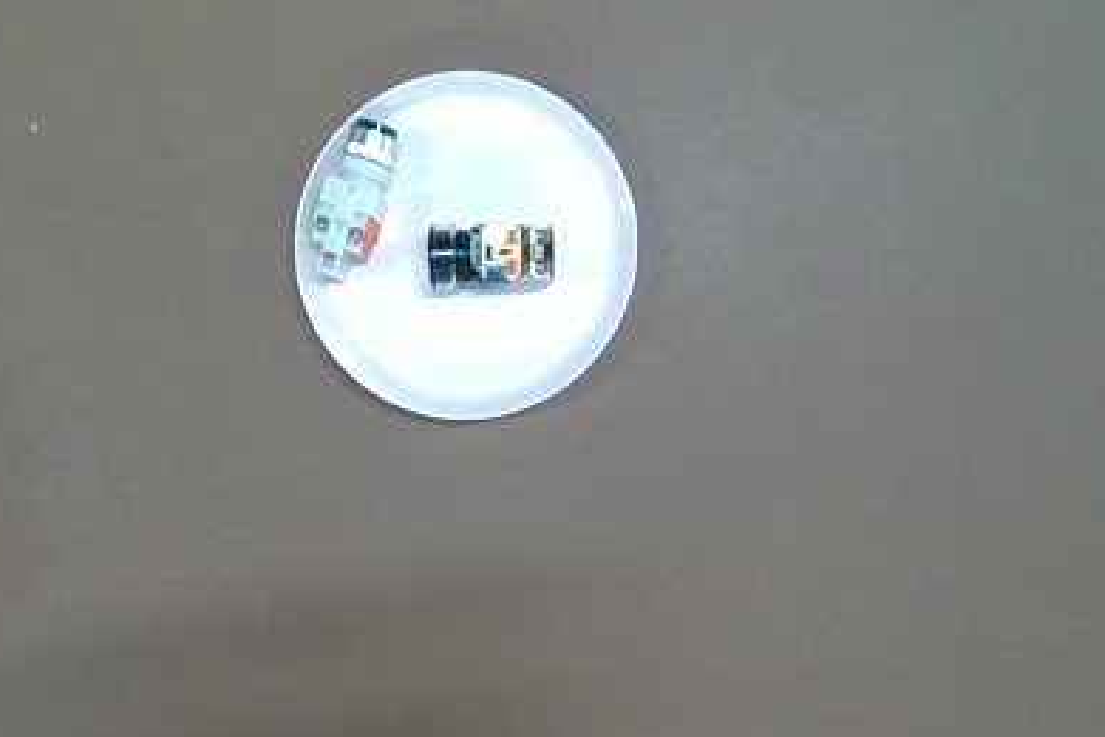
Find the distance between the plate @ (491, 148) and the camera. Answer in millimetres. 594
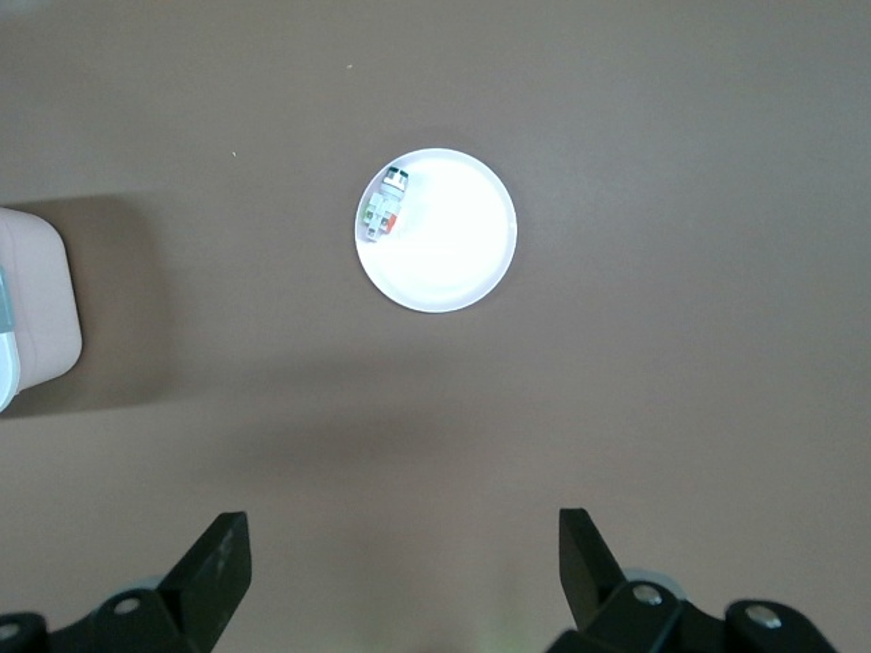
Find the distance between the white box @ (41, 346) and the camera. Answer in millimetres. 556
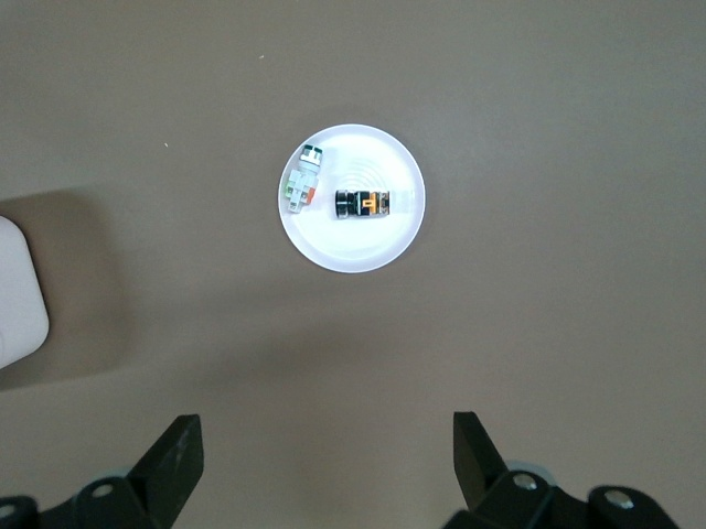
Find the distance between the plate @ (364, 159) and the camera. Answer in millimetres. 540
